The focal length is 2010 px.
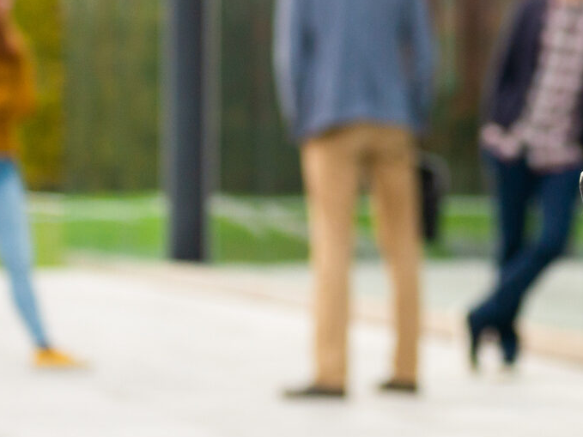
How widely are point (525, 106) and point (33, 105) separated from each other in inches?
87.9

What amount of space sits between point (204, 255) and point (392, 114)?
803cm

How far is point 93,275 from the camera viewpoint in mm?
16449

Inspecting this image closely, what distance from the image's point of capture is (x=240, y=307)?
1244 cm

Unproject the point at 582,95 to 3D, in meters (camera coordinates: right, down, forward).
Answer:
(1.10, -0.46, 7.58)

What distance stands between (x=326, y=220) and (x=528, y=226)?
358 centimetres

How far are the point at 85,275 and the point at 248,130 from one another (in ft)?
10.4

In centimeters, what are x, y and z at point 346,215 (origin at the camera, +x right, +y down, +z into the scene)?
(20, -1, 721)

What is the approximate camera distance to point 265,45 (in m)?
13.7

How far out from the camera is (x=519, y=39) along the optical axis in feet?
25.5

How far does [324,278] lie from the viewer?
720cm

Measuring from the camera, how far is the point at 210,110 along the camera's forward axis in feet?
48.1

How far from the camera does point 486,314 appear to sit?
783 cm

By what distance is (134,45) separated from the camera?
55.1 ft

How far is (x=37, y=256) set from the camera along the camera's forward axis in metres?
18.3

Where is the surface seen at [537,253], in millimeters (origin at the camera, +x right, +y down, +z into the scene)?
(910, 133, 7447)

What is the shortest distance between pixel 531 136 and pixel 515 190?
0.23m
